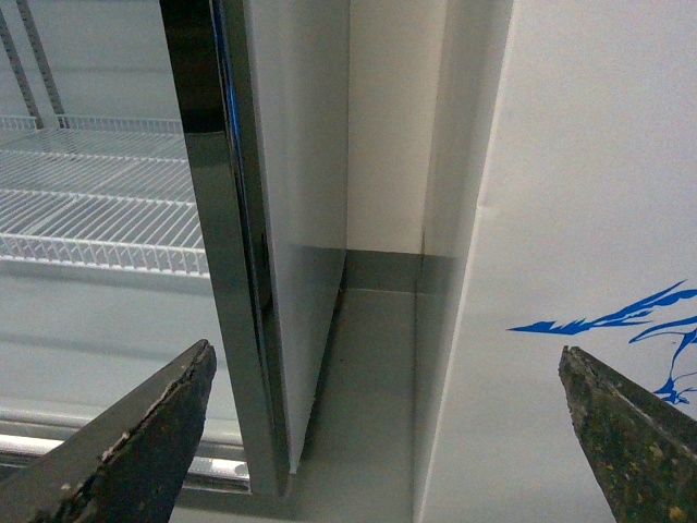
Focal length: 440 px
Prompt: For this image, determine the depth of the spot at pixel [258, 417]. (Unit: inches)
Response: 16.4 in

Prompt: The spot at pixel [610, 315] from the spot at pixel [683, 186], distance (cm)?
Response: 9.4 cm

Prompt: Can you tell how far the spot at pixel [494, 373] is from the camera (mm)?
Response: 334 mm

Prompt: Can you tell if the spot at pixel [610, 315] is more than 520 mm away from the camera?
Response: no

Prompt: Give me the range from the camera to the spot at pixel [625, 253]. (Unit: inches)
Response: 10.3 in

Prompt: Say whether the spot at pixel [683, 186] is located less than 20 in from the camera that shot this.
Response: yes

